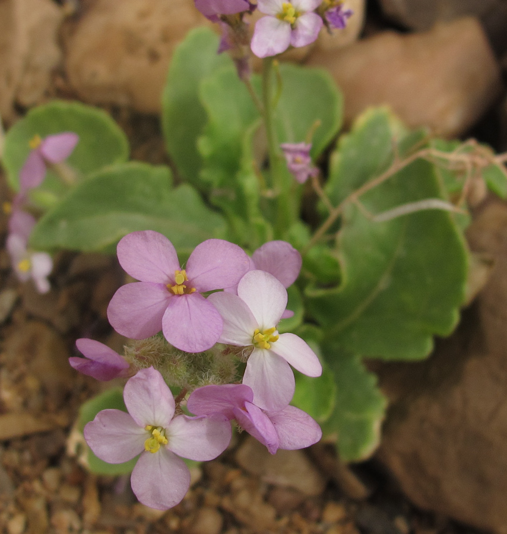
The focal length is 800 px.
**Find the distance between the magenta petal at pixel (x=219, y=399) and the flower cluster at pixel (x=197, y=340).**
0.3 in

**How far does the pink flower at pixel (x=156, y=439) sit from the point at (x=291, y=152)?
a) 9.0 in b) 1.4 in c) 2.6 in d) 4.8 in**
c) 2.6 in

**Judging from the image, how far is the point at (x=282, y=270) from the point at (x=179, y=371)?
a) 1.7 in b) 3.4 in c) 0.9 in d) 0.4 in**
c) 0.9 in

